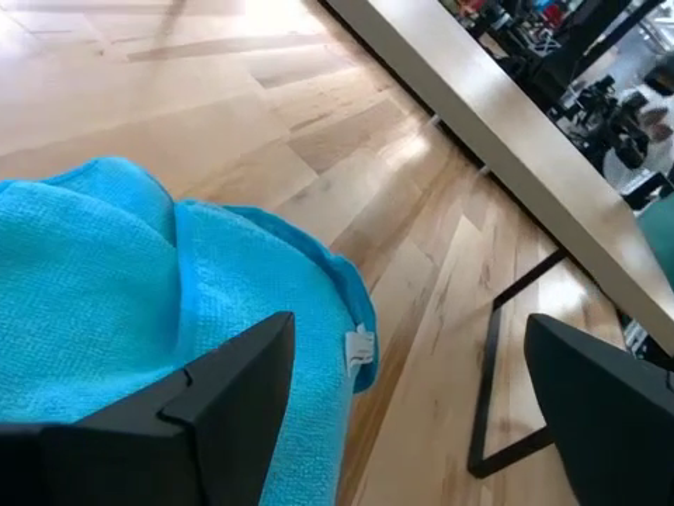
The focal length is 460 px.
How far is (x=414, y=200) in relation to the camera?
0.477 metres

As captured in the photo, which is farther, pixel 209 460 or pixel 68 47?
pixel 68 47

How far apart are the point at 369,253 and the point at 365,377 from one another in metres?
0.142

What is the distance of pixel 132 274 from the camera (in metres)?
0.194

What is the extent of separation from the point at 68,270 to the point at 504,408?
0.304 meters

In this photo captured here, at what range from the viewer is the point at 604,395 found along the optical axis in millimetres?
72

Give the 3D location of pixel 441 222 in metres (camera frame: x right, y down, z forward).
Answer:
(0.114, -0.033, 0.485)

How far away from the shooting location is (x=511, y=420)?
337 millimetres

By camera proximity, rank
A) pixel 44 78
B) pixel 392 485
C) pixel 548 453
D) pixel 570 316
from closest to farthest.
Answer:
pixel 392 485, pixel 44 78, pixel 548 453, pixel 570 316

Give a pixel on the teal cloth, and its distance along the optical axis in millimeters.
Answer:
(94,322), 180 millimeters

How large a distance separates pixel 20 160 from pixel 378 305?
220mm

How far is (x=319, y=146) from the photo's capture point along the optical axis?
0.421m

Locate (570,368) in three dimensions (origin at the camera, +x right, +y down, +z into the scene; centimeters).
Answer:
(4.5, 2.2, 8.2)

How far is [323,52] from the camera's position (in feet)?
1.890

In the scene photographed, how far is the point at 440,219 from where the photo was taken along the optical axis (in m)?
0.488

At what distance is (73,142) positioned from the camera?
9.91 inches

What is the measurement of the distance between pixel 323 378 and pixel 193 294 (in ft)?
0.207

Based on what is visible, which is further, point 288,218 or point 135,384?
point 288,218
